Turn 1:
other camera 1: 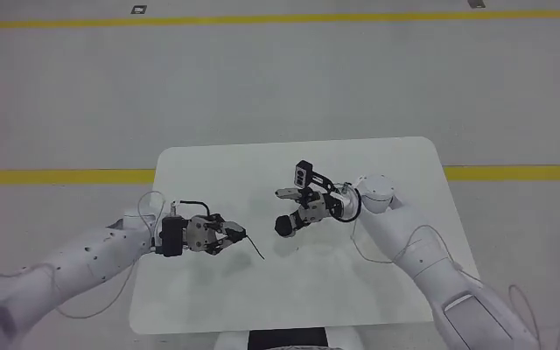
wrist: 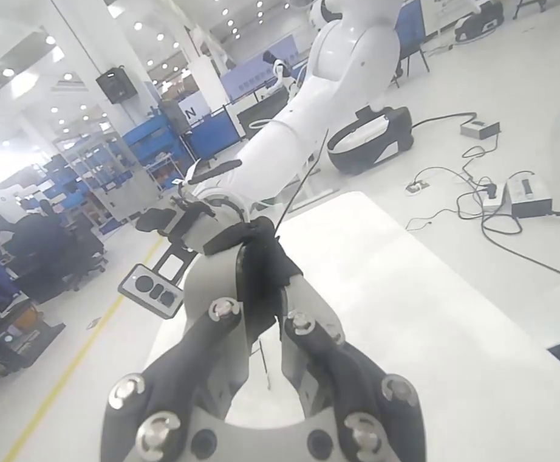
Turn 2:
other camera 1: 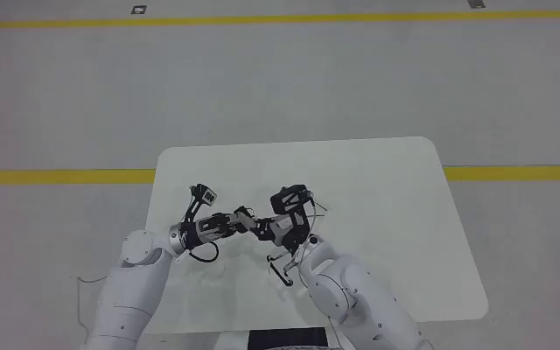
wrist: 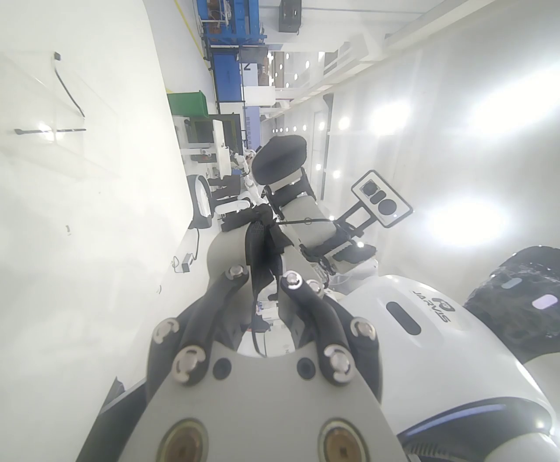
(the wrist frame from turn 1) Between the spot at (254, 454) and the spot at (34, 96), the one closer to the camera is the spot at (254, 454).
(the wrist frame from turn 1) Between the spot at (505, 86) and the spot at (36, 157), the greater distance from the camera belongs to the spot at (36, 157).
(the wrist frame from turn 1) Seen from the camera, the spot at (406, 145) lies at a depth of 8 feet.
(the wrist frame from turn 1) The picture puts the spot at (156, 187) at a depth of 16 feet.
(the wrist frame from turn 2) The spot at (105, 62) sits 1 foot from the camera.
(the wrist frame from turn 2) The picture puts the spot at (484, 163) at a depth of 11 feet.
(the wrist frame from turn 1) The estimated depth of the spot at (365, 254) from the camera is 2 feet.
